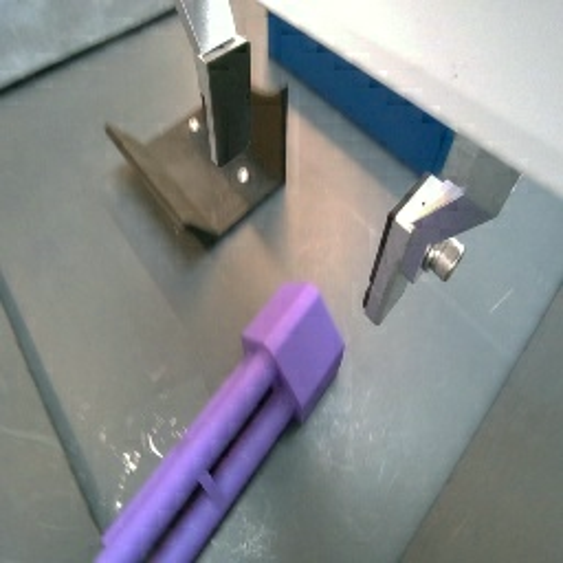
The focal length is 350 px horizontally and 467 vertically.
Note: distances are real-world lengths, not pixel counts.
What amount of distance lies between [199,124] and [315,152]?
11.7cm

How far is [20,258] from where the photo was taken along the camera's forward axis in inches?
11.01

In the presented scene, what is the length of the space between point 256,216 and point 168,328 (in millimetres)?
104

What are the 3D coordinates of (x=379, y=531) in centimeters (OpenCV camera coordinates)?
(5.9, 10.5, 19.4)

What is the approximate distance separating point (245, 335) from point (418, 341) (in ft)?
0.415

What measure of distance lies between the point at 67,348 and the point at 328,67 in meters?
0.305

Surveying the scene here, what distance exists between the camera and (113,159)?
33.3 centimetres

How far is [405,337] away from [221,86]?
181 millimetres

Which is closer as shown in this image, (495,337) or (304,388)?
(304,388)

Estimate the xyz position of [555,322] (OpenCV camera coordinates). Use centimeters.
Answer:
(19.4, 2.0, 23.6)

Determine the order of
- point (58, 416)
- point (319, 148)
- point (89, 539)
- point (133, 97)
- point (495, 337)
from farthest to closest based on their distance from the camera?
point (133, 97) > point (319, 148) > point (495, 337) > point (58, 416) > point (89, 539)

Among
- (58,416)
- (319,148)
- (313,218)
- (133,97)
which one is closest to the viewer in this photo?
(58,416)

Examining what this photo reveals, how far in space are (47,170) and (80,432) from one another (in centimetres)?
21.0

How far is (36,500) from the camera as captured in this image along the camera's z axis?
0.582 ft

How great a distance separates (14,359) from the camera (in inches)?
8.79

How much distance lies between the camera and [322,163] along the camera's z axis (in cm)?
33.0

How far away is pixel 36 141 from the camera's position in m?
0.346

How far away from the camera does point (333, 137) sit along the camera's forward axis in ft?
1.143

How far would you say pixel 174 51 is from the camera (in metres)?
0.421

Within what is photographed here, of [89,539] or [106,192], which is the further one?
[106,192]

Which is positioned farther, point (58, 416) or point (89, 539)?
point (58, 416)

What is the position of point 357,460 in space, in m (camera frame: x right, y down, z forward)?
(0.051, 0.082, 0.211)

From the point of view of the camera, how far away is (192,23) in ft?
0.431
